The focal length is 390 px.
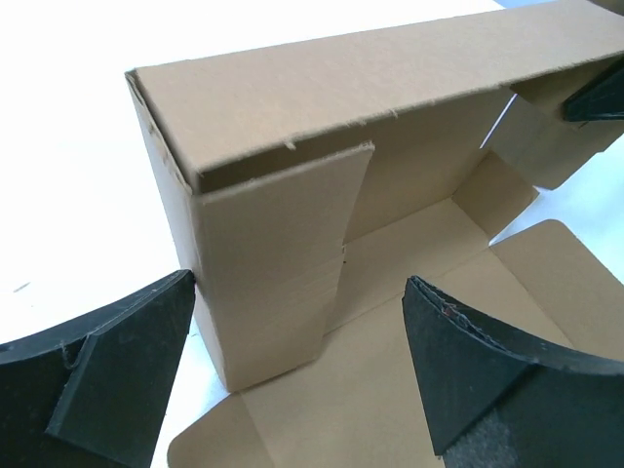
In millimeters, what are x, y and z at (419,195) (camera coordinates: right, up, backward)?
(93, 36, -326)

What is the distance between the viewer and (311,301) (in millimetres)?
194

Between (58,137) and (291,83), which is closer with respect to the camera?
(291,83)

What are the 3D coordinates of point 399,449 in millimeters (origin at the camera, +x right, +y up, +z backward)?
(59, -139, -250)

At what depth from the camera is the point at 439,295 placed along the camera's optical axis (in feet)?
0.383

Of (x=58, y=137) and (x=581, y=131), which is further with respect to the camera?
(x=58, y=137)

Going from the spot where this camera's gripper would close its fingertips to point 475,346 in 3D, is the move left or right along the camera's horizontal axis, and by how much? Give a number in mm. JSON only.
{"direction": "right", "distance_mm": 41}

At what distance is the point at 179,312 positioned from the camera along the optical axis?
134mm

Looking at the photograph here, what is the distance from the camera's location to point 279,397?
253 mm

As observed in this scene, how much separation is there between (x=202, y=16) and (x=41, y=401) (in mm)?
473

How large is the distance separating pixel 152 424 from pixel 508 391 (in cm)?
9.8

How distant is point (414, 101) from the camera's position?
135 millimetres

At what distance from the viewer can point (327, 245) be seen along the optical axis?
15.7 cm

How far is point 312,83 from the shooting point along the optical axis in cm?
13.2

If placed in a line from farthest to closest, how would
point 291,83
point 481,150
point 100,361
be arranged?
point 481,150, point 291,83, point 100,361

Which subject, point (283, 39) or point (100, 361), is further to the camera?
point (283, 39)

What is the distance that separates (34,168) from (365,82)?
0.291 meters

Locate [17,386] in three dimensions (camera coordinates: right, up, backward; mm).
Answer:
(-47, -24, -61)

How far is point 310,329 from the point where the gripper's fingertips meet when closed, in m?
0.082

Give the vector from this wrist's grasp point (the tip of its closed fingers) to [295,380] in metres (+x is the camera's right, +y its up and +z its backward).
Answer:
(-0.005, -0.080, -0.111)

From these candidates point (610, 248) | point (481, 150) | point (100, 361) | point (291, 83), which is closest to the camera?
point (100, 361)

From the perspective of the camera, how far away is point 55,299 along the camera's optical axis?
0.258m

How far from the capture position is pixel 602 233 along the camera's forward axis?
0.385m

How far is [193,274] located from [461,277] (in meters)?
0.246

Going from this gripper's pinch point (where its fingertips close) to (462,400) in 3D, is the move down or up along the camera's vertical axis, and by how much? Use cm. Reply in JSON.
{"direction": "down", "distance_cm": 2.1}

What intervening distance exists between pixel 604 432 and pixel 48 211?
1.111ft

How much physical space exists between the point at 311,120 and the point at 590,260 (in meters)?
0.295
